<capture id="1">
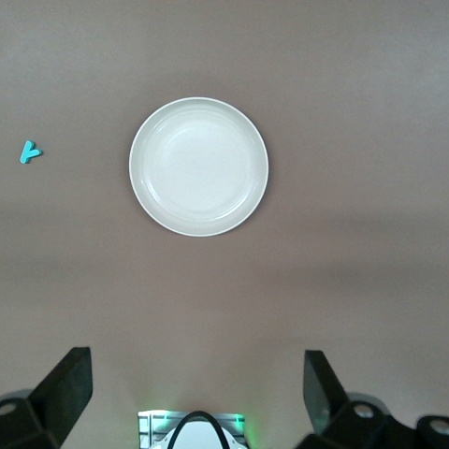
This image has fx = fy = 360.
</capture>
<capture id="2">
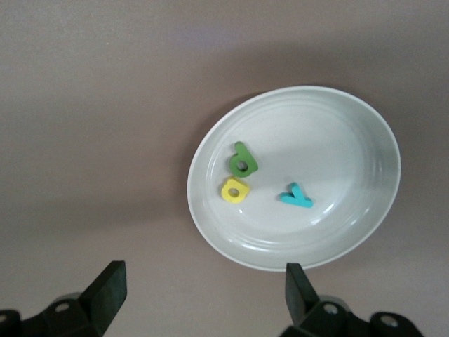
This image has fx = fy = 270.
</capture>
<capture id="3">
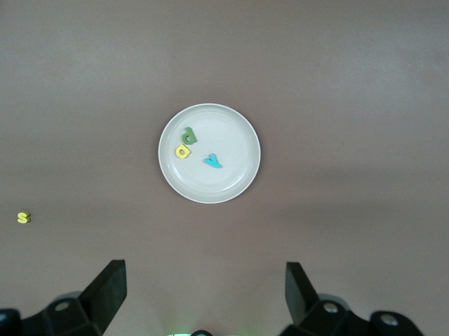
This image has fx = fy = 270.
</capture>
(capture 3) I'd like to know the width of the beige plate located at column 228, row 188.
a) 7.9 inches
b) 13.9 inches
a) 7.9 inches
